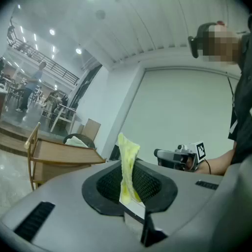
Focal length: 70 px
Prompt: does the spot at pixel (69, 155) sit closer to the lens than the cloth at (128, 165) does
Answer yes or no.
Response: No

Prompt: Distance of the spot at pixel (107, 151) from the lens?
Response: ~1.282 m

Prompt: how far away is the spot at pixel (149, 132) from the camera in this shot
Response: ~1.064 m

Prompt: The spot at pixel (87, 82) vs the spot at pixel (144, 190): is the first one farther from the camera? Answer yes or no.
Response: Yes

Prompt: So how far away from us is the spot at pixel (163, 96) in this picture?
Response: ~1.105 m

